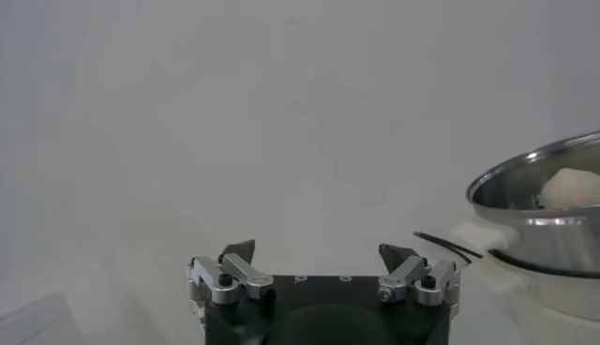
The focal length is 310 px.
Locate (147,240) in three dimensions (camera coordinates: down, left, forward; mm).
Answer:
(139, 322, 642)

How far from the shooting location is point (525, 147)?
0.65m

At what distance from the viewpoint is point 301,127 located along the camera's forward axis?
63.6 centimetres

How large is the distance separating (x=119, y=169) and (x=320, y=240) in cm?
44.3

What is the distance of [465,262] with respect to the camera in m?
0.65

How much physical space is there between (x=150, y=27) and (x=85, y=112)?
0.22 metres

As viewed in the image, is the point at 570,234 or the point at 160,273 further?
the point at 160,273

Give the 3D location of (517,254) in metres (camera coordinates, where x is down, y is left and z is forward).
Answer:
(0.097, -0.261, 0.368)

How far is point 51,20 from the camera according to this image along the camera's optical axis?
627 millimetres

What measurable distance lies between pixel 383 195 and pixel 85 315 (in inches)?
26.79

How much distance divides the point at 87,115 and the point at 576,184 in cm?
85.5

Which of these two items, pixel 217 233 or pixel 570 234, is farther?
pixel 217 233

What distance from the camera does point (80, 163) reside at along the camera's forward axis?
0.64 m

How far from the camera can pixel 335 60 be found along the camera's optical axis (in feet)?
2.06

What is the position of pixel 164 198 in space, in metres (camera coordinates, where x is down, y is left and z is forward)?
(0.051, 0.285, 0.639)

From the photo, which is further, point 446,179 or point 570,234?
point 446,179

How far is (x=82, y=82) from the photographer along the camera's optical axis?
2.064 ft

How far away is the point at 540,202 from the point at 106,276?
32.24 inches

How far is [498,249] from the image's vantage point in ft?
1.32

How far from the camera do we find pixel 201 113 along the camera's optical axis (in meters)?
0.63

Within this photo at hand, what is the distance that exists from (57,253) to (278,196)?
48.4 cm
